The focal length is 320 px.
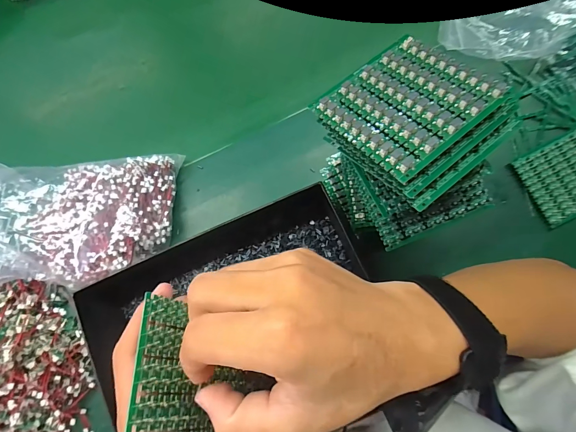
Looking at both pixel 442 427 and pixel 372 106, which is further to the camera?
pixel 442 427

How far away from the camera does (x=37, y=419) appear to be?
0.34m

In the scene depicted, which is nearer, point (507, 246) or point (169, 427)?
point (169, 427)

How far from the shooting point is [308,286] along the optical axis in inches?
5.42

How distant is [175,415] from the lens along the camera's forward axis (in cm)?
17.8

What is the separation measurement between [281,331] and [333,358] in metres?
0.03

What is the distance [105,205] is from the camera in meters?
0.33

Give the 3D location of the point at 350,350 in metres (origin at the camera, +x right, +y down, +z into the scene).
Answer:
(0.026, 0.056, 0.135)

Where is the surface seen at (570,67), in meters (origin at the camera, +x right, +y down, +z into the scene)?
(0.317, -0.166, 0.355)

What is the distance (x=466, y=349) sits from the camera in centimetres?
16.5

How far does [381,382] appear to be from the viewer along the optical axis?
14.5 centimetres

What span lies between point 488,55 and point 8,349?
1.966 feet

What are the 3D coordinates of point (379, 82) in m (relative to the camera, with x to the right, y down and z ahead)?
(0.058, -0.084, 0.203)

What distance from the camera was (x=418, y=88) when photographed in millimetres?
197

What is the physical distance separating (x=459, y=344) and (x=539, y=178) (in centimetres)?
27.5

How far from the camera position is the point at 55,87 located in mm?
589

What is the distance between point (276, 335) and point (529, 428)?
280mm

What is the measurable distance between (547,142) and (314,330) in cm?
37.5

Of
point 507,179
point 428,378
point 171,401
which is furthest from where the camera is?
point 507,179

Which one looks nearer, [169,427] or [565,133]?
[169,427]

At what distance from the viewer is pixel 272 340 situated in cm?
12.2

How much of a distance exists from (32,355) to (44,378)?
26mm

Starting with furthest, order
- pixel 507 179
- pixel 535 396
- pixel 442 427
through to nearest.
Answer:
pixel 507 179 → pixel 442 427 → pixel 535 396
